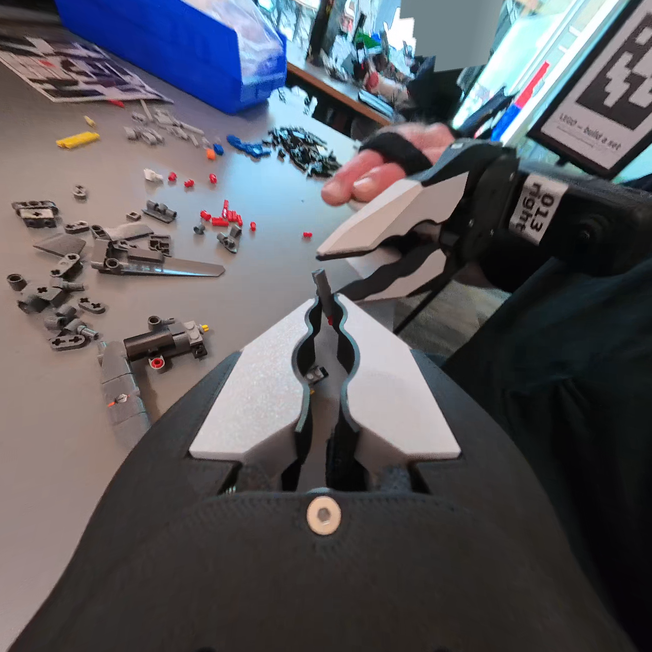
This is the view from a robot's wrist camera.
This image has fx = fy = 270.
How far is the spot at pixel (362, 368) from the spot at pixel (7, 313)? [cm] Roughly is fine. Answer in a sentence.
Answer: distance from the spot at pixel (362, 368) to the spot at pixel (7, 313) is roughly 21 cm
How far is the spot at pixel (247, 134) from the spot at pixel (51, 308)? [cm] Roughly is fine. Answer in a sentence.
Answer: distance from the spot at pixel (247, 134) to the spot at pixel (51, 308) is roughly 39 cm
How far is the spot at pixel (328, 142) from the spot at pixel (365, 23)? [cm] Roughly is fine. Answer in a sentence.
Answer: distance from the spot at pixel (328, 142) to the spot at pixel (365, 23) is roughly 275 cm
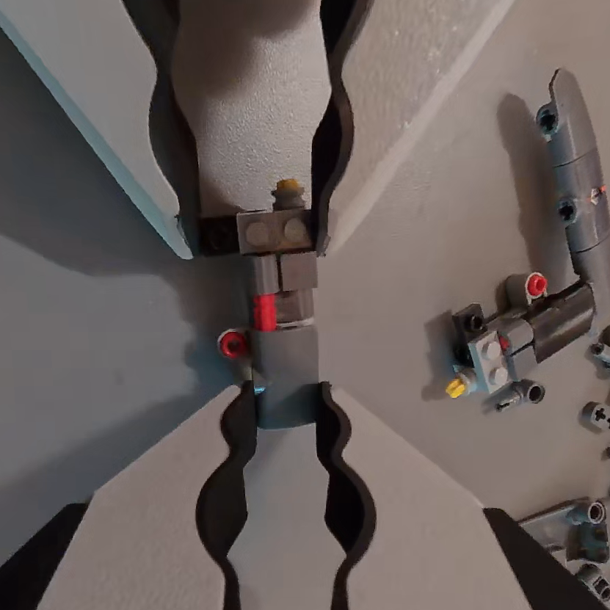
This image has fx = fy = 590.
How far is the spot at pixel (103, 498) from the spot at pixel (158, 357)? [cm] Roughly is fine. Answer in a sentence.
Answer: distance from the spot at pixel (103, 498) to the spot at pixel (158, 357) is roughly 6 cm
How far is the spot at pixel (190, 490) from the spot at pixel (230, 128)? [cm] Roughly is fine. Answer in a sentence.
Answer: distance from the spot at pixel (190, 490) to the spot at pixel (230, 128) is roughly 9 cm
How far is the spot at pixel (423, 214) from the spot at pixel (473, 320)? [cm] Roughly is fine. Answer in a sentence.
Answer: distance from the spot at pixel (423, 214) to the spot at pixel (473, 320) is roughly 3 cm
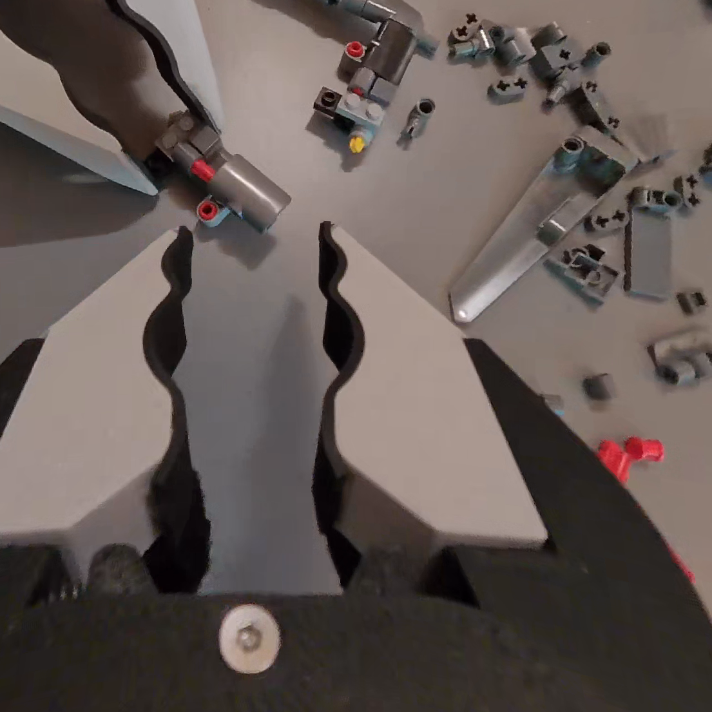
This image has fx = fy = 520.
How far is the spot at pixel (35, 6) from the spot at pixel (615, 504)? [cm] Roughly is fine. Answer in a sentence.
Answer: distance from the spot at pixel (35, 6) to the spot at pixel (615, 504) is roughly 22 cm
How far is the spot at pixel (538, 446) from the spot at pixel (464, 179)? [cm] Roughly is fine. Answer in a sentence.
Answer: distance from the spot at pixel (538, 446) to the spot at pixel (464, 179) is roughly 14 cm
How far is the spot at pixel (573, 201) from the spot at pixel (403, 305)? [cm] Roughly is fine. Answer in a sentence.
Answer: distance from the spot at pixel (573, 201) to the spot at pixel (403, 305) is roughly 12 cm
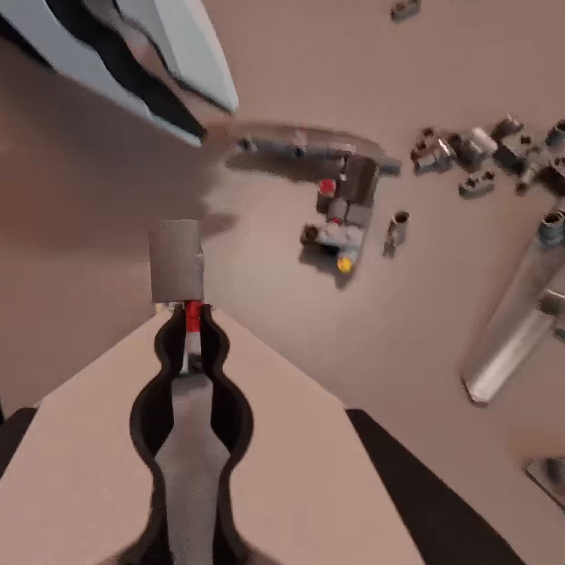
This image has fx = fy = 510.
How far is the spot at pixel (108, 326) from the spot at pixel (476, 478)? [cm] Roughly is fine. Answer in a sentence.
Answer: distance from the spot at pixel (108, 326) to the spot at pixel (476, 478) is roughly 15 cm
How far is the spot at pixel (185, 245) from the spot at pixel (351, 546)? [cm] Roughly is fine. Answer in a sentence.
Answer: distance from the spot at pixel (185, 245) to the spot at pixel (351, 546) is roughly 10 cm
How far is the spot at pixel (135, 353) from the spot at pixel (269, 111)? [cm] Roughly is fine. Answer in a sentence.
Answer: distance from the spot at pixel (135, 353) to the spot at pixel (269, 111) is roughly 19 cm
